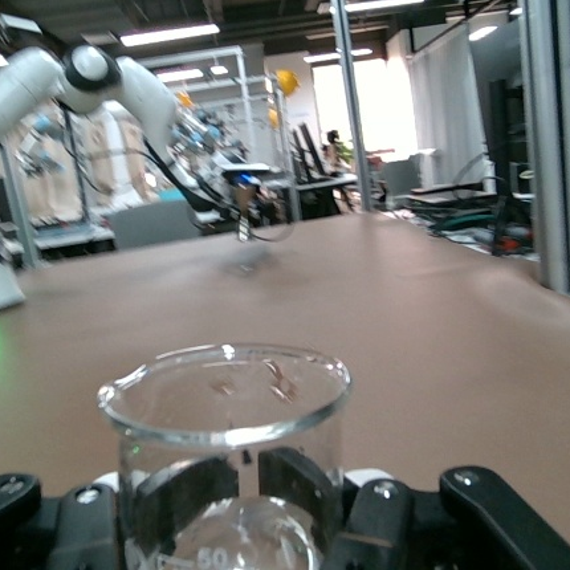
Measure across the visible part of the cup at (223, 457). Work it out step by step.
Physical size ≈ 4.5 cm
Edge pixels: (119, 457), (338, 457)
Apparent size = 338 - 119 = 219 px
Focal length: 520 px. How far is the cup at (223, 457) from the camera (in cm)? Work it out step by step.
Depth = focal length · physical size / apparent size = 520 · 4.5 / 219 = 10.7 cm
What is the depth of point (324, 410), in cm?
10.6
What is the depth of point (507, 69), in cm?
117.2
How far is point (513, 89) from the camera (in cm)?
112.9
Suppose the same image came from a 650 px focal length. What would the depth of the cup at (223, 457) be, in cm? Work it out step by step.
Depth = focal length · physical size / apparent size = 650 · 4.5 / 219 = 13.4 cm
